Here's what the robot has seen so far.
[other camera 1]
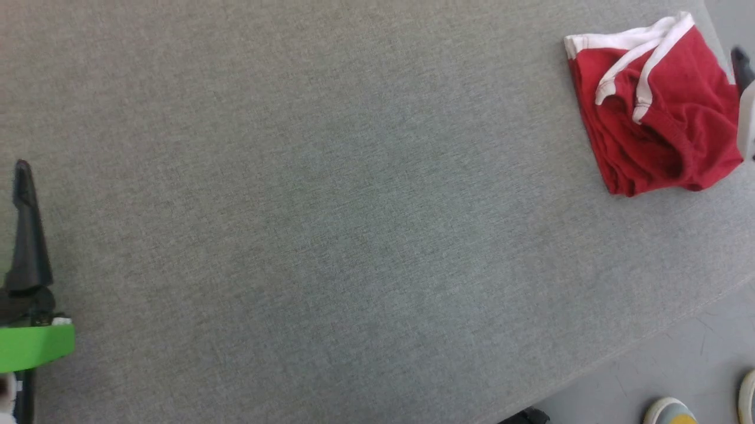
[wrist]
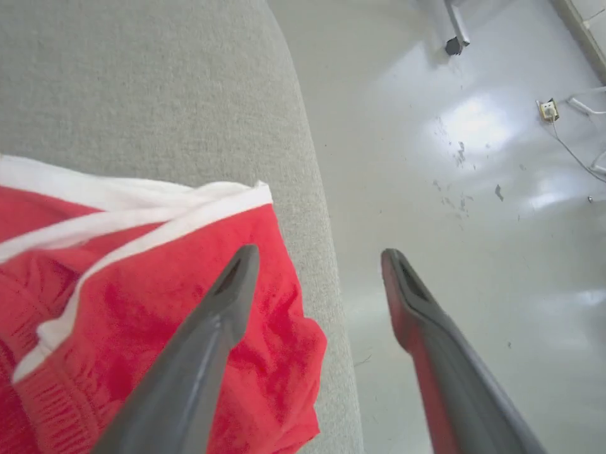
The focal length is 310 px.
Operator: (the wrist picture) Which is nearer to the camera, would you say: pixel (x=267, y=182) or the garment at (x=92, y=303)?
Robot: Looks like the garment at (x=92, y=303).
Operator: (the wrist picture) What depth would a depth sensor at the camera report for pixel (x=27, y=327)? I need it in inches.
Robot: Pixel (x=27, y=327) sits about 4.4 inches away.
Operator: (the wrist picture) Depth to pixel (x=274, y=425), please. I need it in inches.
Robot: Close to 5.3 inches.
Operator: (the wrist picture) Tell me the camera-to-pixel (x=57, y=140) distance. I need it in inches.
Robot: Around 5.8 inches.
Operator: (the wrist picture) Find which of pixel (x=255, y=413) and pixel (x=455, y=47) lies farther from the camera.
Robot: I'd go with pixel (x=455, y=47).
